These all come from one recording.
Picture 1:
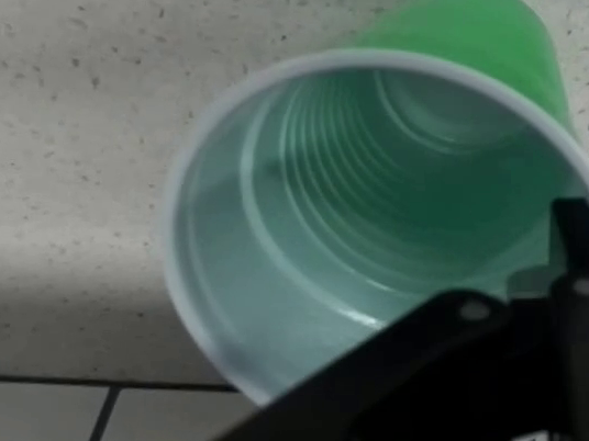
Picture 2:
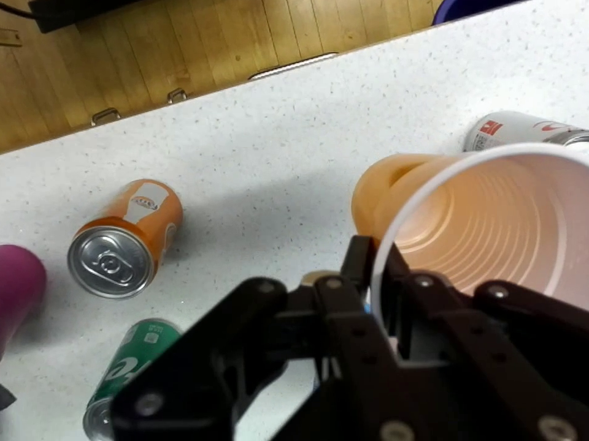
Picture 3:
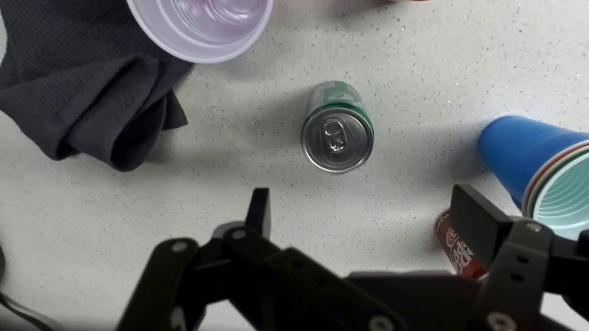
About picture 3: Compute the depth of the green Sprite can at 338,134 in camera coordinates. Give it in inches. Around 9.9 inches
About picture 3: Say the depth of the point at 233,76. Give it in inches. Around 13.7 inches
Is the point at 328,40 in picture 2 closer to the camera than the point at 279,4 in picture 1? No
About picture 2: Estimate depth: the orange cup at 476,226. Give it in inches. Around 9.4 inches
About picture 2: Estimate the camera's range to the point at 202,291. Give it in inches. Around 16.7 inches
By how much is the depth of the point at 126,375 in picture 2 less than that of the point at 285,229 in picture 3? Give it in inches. 3.0 inches
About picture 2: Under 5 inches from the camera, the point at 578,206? No
